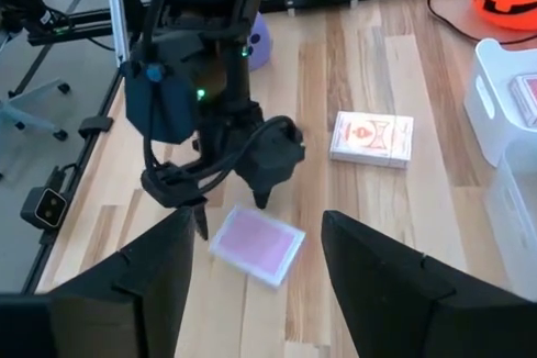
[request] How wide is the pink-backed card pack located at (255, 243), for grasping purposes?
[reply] Approx. 9.2 centimetres
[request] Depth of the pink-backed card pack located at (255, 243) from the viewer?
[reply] Approx. 41.1 centimetres
